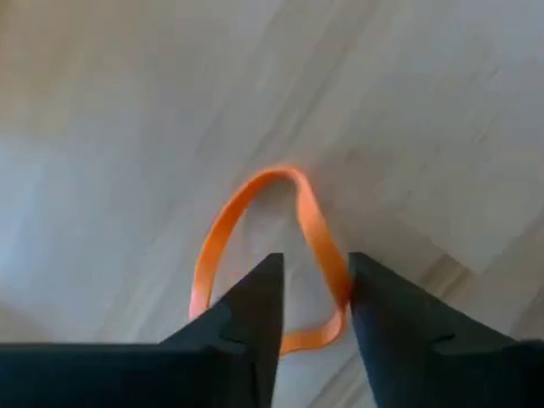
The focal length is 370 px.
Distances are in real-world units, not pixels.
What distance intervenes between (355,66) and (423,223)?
4.6cm

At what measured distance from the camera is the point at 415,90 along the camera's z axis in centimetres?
9.3

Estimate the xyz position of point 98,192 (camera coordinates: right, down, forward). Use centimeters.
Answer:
(-5.9, -0.4, 12.7)

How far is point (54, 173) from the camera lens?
130mm

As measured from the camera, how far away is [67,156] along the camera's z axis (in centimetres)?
12.7

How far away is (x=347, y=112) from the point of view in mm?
99

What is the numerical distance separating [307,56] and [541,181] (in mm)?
68

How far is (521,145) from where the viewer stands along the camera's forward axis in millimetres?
89

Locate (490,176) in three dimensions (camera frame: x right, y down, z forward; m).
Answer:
(0.057, -0.007, 0.092)

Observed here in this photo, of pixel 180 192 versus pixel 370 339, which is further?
pixel 180 192

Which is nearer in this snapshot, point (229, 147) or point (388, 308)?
point (388, 308)

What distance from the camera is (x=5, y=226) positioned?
0.14 meters

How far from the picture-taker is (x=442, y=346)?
5.6 cm

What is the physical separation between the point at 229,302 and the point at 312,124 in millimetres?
55

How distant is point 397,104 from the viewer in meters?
0.10

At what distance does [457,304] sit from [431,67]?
0.213 ft
